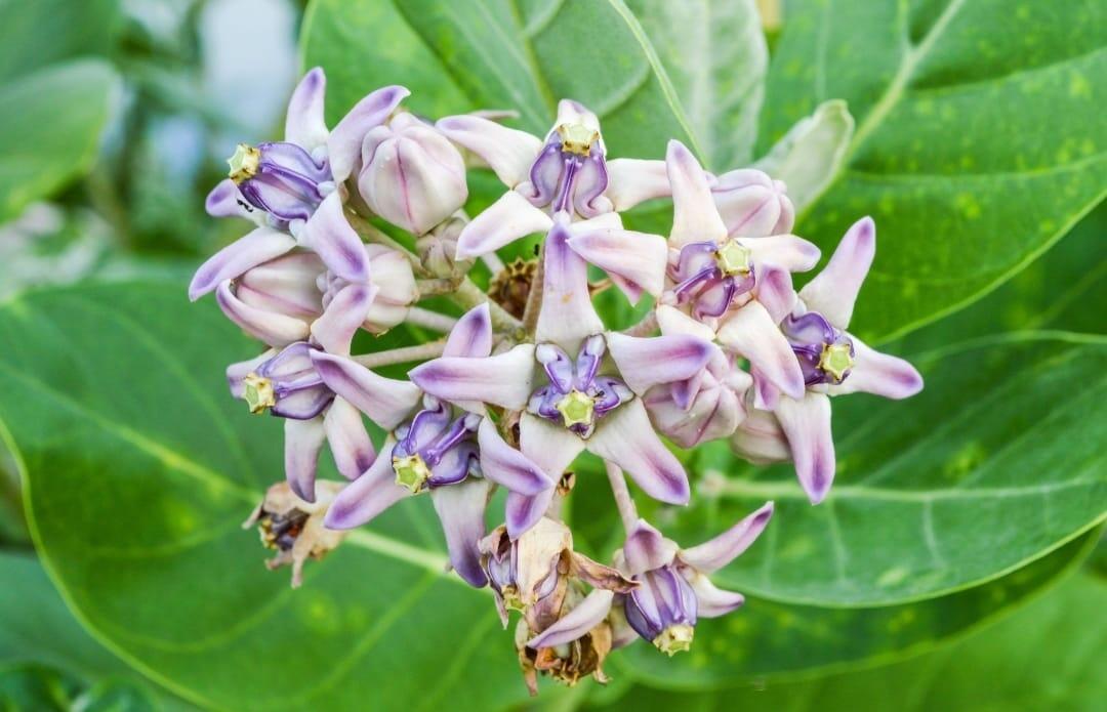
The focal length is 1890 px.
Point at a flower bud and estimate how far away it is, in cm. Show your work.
Location: (411, 173)
Edge pixels: (379, 126), (442, 220)
Size in the image = √((442 − 379)² + (220 − 126)²) = 113 px
True size ≈ 1.5 cm
Distance from the camera = focal length × true size / size in the image = 1890 × 1.5 / 113 = 25.1 cm
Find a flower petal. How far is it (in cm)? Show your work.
Location: (565, 295)
Edge pixels: (559, 222), (570, 352)
Size in the image = √((570 − 559)² + (352 − 222)²) = 130 px
True size ≈ 1.6 cm
Distance from the camera = focal length × true size / size in the image = 1890 × 1.6 / 130 = 23.3 cm
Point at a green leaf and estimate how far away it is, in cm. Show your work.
Location: (838, 632)
Edge pixels: (632, 675), (1094, 543)
Size in the image = √((1094 − 632)² + (675 − 543)²) = 480 px
True size ≈ 8.4 cm
Distance from the camera = focal length × true size / size in the image = 1890 × 8.4 / 480 = 33.1 cm
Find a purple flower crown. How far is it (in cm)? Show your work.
Location: (533, 350)
Edge pixels: (206, 262), (831, 450)
Size in the image = √((831 − 206)² + (450 − 262)²) = 653 px
True size ≈ 8.4 cm
Distance from the camera = focal length × true size / size in the image = 1890 × 8.4 / 653 = 24.3 cm
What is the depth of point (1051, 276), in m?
0.332
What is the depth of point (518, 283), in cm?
26.8
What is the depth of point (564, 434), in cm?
23.8
